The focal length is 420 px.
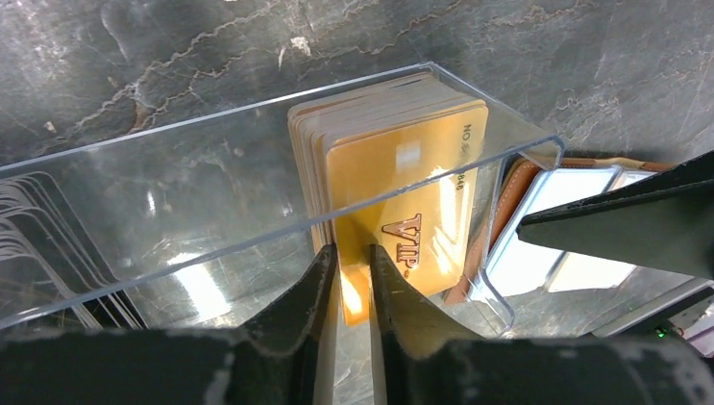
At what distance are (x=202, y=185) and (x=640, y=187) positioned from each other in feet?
0.504

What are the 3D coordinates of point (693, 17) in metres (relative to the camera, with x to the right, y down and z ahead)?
(0.160, -0.088, 0.195)

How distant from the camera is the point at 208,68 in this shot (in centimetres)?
12.4

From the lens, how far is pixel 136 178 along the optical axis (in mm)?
135

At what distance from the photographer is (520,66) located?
0.561ft

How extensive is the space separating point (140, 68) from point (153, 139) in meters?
0.022

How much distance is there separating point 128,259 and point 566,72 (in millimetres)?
195

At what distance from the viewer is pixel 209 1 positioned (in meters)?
0.114

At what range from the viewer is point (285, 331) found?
0.247ft

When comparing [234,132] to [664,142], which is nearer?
[234,132]

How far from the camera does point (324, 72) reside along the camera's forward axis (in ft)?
0.457

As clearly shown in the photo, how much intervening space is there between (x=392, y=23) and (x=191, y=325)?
15.4 cm

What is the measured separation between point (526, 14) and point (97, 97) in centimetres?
14.9

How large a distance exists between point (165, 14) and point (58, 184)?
6.1 cm

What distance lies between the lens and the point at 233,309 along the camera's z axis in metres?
0.188

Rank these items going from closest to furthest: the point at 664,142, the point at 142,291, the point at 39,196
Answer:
the point at 39,196
the point at 142,291
the point at 664,142

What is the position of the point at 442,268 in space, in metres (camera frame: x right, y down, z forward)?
(0.035, 0.027, 0.170)

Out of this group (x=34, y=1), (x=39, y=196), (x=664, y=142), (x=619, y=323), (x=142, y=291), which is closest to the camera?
(x=34, y=1)

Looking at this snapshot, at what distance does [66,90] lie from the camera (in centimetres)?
11.3

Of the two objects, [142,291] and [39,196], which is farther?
[142,291]

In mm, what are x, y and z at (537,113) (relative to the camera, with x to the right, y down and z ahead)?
(83, -41, 191)

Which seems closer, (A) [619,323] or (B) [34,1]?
(B) [34,1]

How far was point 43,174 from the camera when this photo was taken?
12.2 cm
